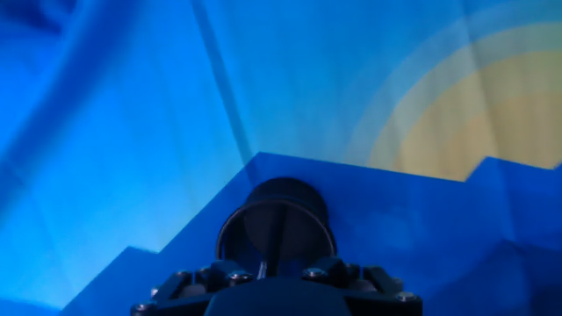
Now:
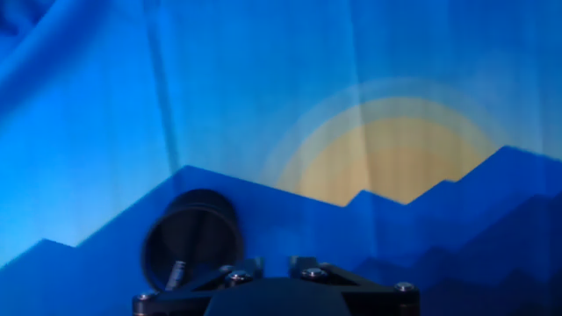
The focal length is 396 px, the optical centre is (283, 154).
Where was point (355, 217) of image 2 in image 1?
[478, 193]
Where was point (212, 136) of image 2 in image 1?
[284, 114]
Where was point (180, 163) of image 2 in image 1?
[252, 152]
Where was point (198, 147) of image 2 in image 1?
[270, 129]
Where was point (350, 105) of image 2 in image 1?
[456, 48]
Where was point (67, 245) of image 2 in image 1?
[150, 251]
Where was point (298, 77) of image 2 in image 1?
[380, 24]
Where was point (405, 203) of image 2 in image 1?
[549, 168]
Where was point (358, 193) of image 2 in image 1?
[481, 162]
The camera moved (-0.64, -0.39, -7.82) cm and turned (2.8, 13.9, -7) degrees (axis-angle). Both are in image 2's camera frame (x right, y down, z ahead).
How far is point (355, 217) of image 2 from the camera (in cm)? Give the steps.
In image 1: (478, 193)
Lens distortion: small
With the camera's turn undone = (478, 193) rotated by (-2.8, -13.9, 7) degrees = (364, 225)
Parallax in x = 364 − 355 = 9 px, too small to triangulate
Depth ≈ 46.8 cm
